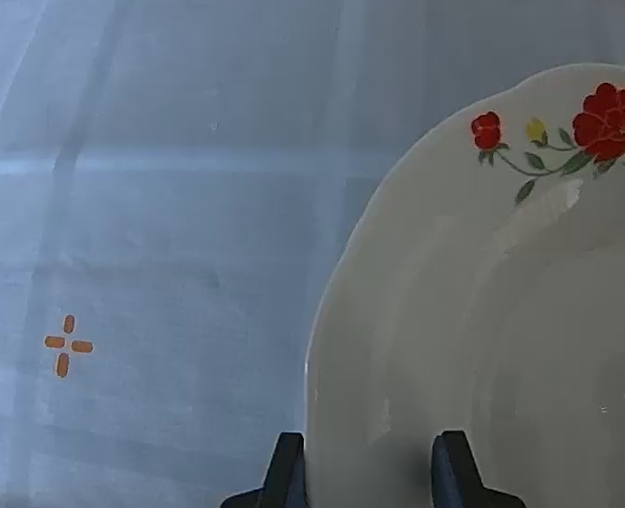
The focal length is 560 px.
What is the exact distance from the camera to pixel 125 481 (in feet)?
0.55

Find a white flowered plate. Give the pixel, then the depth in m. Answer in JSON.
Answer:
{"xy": [608, 370], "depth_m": 0.130}

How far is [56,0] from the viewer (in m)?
0.24

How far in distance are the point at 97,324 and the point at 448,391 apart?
0.12 m

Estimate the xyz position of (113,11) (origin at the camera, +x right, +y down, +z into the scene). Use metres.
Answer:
(-0.095, -0.114, 0.233)

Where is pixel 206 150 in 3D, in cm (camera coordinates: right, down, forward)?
(-3.9, -3.8, 20.1)

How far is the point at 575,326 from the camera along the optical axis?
13.4 centimetres

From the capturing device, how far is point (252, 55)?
21.3cm

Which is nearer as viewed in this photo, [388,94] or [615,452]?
[615,452]

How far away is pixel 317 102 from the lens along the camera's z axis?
20.2 cm

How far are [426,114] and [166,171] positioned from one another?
0.10m

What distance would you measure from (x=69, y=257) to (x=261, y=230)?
0.07m

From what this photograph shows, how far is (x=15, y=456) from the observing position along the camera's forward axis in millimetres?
174

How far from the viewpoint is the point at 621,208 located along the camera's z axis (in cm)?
13.5

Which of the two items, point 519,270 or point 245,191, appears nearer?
point 519,270

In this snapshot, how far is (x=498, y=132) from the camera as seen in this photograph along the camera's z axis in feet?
0.41

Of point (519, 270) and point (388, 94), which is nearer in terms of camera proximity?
point (519, 270)

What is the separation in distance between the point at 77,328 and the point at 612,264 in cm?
17.3

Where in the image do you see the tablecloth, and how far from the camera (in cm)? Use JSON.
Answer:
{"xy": [144, 133], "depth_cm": 20.7}
